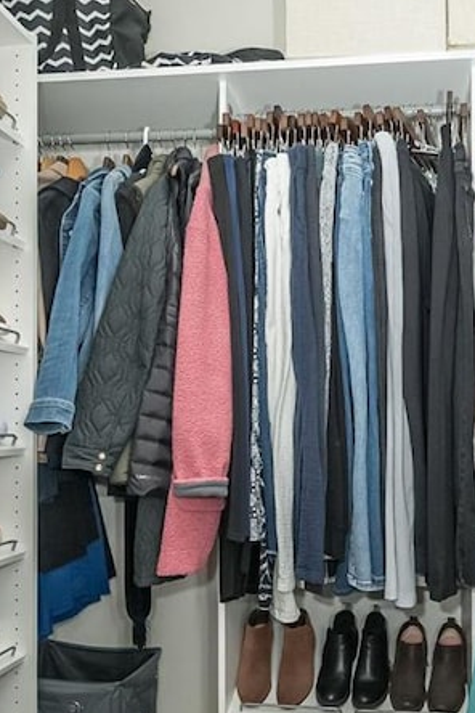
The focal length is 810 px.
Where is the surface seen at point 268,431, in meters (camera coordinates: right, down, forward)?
(0.07, 0.17, 1.78)

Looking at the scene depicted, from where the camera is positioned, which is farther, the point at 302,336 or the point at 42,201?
the point at 42,201

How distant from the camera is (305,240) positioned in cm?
183

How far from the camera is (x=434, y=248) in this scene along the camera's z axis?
180 cm

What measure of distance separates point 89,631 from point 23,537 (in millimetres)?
621

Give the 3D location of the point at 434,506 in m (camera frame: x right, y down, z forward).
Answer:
(0.42, 0.32, 1.68)

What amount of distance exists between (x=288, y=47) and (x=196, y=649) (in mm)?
1625

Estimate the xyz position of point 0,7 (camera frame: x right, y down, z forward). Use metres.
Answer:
(-0.51, -0.73, 1.93)

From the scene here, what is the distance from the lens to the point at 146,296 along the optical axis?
6.14 ft

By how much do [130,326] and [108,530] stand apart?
746 mm

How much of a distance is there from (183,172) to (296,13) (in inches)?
20.6

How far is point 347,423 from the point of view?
177cm

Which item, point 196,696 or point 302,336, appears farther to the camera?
point 196,696

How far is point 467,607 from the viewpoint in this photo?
6.33ft

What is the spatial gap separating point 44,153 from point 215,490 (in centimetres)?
122

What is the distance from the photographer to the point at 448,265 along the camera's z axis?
1.79 metres

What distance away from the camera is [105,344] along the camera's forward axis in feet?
6.14

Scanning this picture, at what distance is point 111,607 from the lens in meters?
2.33

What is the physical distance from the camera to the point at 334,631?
2.07 metres

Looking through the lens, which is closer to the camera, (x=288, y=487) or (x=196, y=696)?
(x=288, y=487)

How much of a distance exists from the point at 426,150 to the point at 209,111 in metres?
0.61
